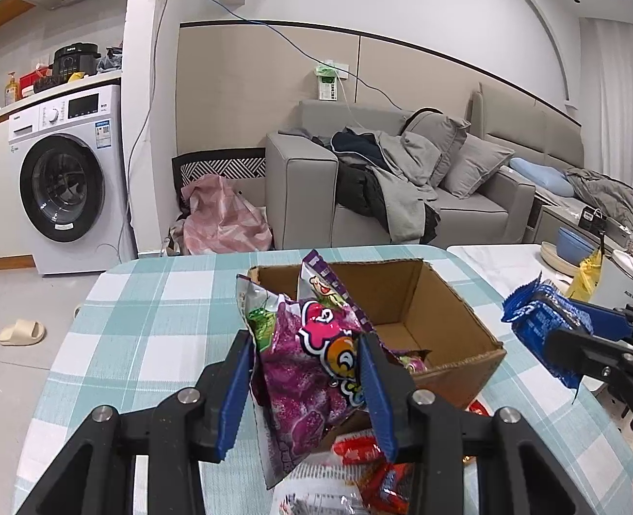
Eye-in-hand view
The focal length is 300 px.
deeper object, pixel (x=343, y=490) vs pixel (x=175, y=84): pixel (x=175, y=84)
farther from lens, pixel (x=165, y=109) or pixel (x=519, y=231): pixel (x=519, y=231)
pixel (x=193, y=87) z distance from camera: 1.86 m
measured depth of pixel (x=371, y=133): 1.92 m
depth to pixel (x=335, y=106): 2.06 m
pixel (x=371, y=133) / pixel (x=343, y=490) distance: 2.05 m
